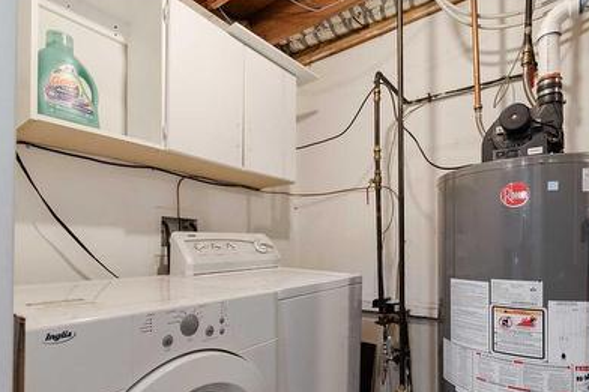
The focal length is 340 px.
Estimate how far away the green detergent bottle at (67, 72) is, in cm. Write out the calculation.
Edge pixels: (68, 34), (67, 122)
Actual size ≈ 25.3 cm
Apparent size = sqrt((68 - 67)^2 + (122 - 34)^2) = 88 px
Distance from the camera = focal length * actual size / apparent size = 340 * 25.3 / 88 = 97.8 cm
